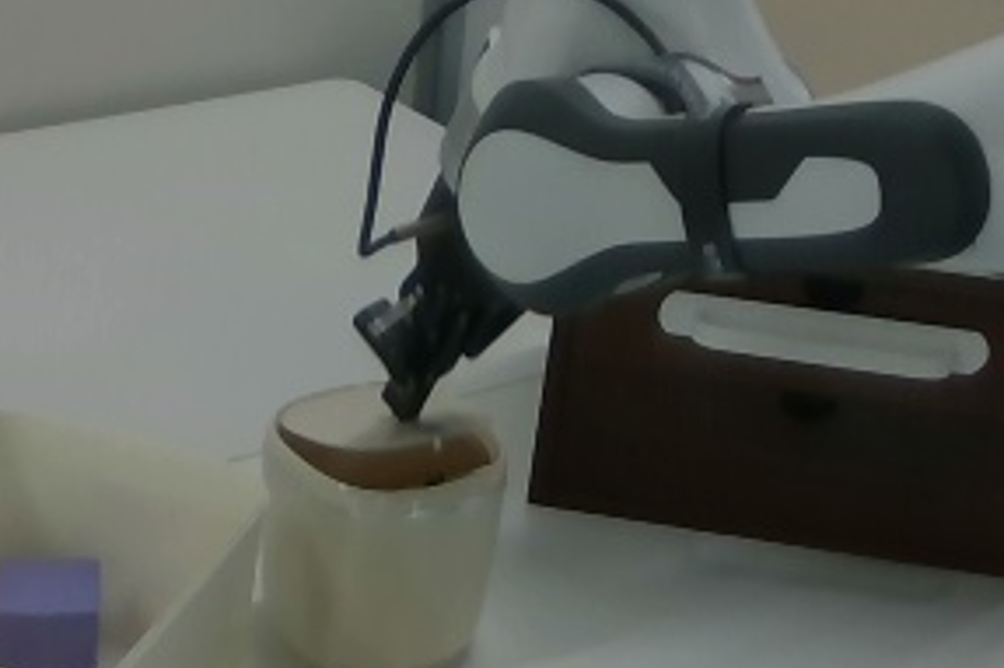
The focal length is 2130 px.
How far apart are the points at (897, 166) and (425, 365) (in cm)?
42.7
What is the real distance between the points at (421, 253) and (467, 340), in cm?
7.6
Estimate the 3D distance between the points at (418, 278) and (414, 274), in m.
0.003
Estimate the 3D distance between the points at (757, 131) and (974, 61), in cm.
8.3
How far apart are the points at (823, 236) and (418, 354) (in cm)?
39.9
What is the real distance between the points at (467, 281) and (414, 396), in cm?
11.9
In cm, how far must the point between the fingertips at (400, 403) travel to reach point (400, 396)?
2.4
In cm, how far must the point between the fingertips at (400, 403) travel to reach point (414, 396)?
2.4
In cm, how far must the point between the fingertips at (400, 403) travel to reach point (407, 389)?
2.7
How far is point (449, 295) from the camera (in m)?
1.123
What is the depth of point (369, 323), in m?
1.124
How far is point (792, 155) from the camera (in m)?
0.809
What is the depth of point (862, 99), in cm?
79.9
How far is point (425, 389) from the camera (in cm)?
120.6
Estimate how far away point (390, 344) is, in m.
1.122
